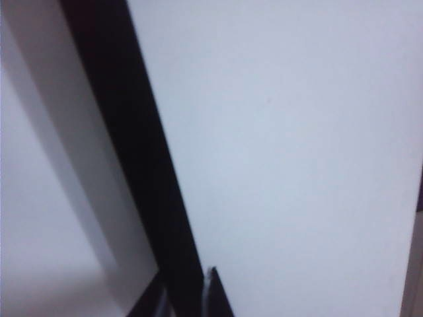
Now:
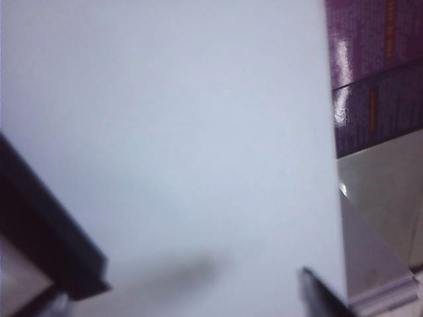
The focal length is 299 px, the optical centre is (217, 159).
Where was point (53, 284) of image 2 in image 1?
on the gripper
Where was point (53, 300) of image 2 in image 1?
on the gripper
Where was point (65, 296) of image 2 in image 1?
on the gripper
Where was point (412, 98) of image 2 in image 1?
out of view
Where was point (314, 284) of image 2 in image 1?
on the gripper
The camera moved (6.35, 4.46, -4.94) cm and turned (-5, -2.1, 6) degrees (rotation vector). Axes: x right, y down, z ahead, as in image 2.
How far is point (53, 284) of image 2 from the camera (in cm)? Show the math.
Match in image 1: it moves with the camera, so can't triangulate
Depth by eye: about 8.4 cm
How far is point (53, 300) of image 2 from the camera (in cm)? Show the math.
Match in image 1: it moves with the camera, so can't triangulate
Depth by eye: about 8.0 cm
